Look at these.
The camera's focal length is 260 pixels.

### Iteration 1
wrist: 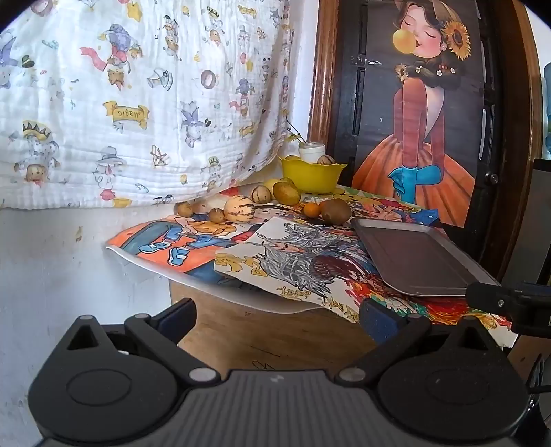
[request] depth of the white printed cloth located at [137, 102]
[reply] 24.8 centimeters.
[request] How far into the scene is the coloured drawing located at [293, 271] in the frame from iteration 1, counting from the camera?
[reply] 27.0 centimeters.

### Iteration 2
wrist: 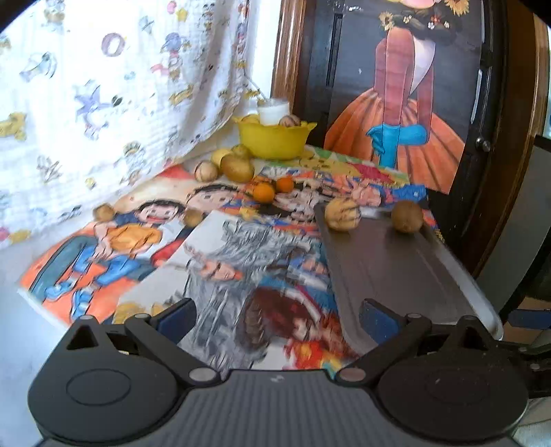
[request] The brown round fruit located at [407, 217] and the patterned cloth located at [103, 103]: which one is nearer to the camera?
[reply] The patterned cloth.
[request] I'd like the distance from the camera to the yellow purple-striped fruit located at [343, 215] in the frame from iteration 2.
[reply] 33.8 centimeters.

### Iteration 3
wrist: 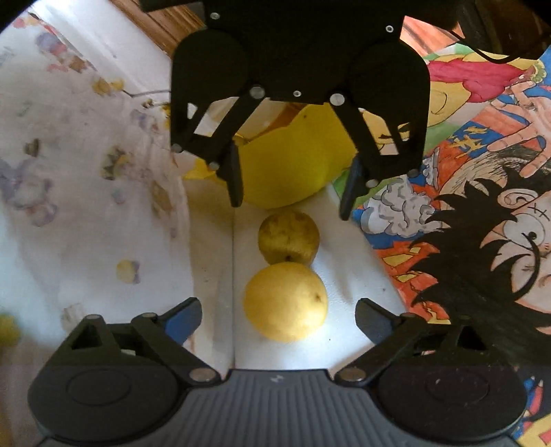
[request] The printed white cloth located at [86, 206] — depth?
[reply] 12.8 centimeters.
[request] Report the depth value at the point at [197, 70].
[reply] 9.6 centimeters.

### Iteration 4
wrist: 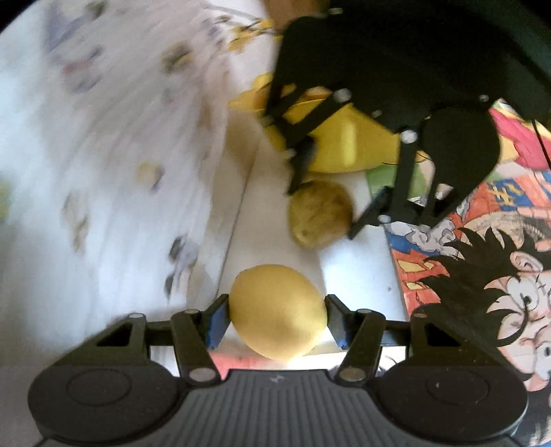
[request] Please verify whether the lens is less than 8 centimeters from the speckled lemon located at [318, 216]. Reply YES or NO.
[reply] NO.
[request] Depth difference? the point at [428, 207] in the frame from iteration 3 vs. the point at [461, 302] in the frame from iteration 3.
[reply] 5.4 centimeters.
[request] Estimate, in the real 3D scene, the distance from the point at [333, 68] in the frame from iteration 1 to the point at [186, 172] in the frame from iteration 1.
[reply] 72.6 centimeters.
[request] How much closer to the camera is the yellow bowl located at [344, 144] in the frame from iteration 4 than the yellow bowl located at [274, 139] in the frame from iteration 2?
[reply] 35.1 centimeters.
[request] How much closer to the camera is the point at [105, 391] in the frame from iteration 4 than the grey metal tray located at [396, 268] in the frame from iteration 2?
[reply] 25.5 centimeters.
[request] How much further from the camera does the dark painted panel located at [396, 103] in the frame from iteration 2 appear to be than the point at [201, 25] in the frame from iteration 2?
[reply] 48.1 centimeters.
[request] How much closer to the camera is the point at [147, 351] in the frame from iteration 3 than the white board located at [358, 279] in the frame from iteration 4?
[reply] 10.4 centimeters.
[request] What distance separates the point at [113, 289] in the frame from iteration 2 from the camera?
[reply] 20.3 centimeters.
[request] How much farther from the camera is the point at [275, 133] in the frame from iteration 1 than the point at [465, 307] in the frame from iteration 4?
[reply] 52.9 centimeters.
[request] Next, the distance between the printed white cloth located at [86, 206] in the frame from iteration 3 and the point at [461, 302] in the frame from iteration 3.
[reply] 23.5 centimeters.
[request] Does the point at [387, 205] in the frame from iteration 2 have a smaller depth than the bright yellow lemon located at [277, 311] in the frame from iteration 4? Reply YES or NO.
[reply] NO.
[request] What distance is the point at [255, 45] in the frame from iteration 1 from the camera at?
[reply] 43.7 centimeters.
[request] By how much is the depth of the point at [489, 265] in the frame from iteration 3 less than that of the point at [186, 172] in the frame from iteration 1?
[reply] 25.1 centimeters.
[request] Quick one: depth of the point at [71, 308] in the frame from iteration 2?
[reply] 17.1 centimeters.
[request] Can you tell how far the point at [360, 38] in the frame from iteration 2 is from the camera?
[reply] 68.5 centimeters.
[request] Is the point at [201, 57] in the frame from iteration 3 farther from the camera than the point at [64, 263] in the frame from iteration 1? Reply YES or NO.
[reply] NO.
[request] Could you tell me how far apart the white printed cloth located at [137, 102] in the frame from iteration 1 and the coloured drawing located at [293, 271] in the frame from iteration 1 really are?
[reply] 27.8 centimeters.
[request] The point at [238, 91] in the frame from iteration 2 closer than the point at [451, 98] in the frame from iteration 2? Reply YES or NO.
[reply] YES.
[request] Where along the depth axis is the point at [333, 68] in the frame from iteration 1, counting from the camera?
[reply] 75.5 centimeters.
